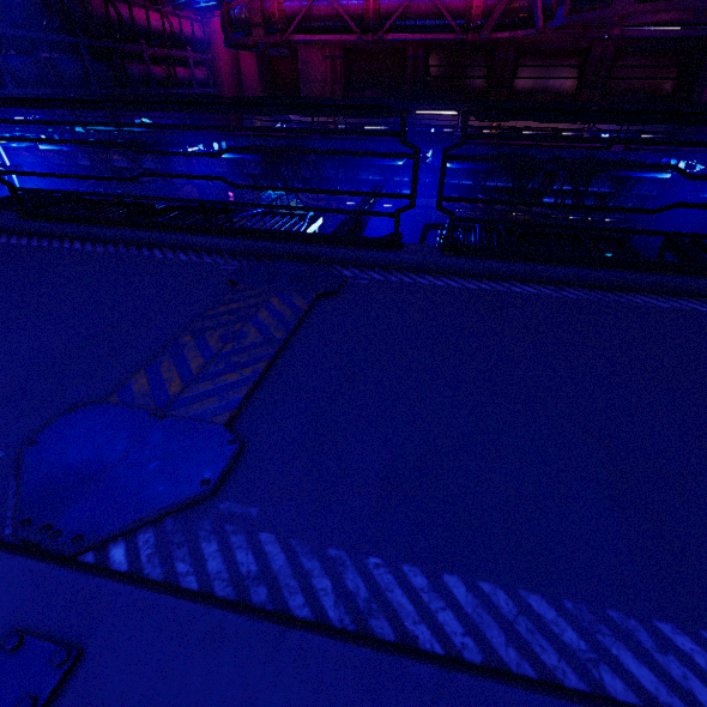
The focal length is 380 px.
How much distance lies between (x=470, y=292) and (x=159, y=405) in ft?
8.82

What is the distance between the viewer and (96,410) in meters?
2.19

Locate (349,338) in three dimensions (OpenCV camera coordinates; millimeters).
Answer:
(-29, -112, 2875)

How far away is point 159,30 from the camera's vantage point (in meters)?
25.9

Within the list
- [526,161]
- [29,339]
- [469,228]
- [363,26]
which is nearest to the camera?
[29,339]

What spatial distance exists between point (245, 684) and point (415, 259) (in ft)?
11.6

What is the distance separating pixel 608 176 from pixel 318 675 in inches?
688

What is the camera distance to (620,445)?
6.57ft

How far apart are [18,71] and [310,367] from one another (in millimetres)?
25446

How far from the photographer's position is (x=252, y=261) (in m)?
4.14

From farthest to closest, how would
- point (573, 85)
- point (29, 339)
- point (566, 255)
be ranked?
1. point (573, 85)
2. point (566, 255)
3. point (29, 339)

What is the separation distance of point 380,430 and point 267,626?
1074mm

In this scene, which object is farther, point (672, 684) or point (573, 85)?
point (573, 85)

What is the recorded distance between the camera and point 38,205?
7151 mm

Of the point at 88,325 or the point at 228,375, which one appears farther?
the point at 88,325

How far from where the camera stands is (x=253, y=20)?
20704 mm

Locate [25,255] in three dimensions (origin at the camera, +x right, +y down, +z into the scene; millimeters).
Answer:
(-3574, -1066, 4265)

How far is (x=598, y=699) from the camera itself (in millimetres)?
1139

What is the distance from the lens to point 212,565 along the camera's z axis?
1.51 metres

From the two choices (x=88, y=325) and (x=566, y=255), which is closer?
(x=88, y=325)

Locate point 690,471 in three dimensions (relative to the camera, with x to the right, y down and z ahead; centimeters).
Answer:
(167, 58, 186)

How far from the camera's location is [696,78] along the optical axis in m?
19.9

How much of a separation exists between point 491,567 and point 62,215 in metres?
5.88
